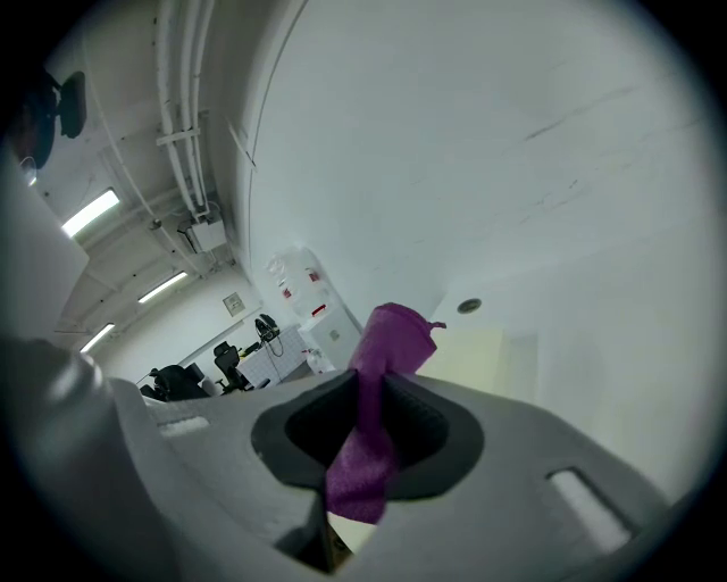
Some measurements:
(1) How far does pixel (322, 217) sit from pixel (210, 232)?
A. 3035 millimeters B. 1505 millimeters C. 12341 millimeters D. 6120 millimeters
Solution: A.
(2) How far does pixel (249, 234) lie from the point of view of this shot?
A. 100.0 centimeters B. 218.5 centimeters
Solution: B.
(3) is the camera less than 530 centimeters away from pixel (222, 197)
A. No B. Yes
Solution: B.
